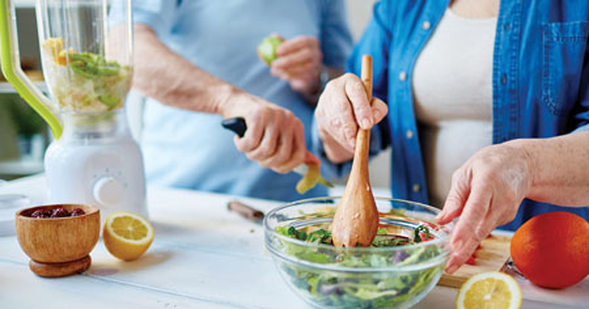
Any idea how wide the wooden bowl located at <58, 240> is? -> 11.4 cm.
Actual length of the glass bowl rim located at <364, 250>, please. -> 22.8 cm.
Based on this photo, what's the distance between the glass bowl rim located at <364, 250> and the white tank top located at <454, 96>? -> 60.0 cm.
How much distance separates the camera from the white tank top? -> 145.2 cm.
